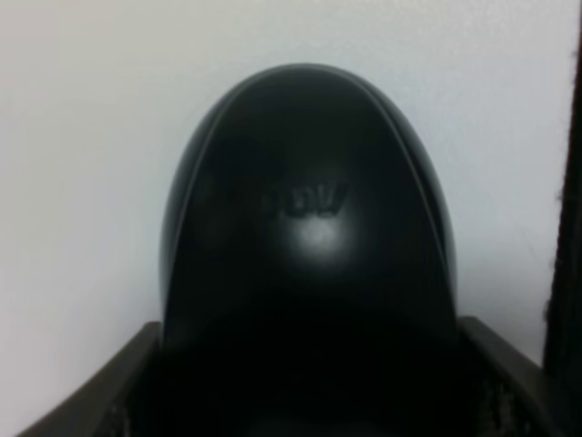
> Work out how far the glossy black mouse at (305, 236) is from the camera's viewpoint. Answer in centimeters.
9.3 cm
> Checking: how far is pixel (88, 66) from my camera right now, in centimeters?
10.8 cm
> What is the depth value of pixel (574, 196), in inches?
4.6 in
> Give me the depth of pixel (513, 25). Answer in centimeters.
10.5 cm
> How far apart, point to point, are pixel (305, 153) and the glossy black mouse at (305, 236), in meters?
0.014 m
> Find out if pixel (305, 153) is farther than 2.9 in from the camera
yes
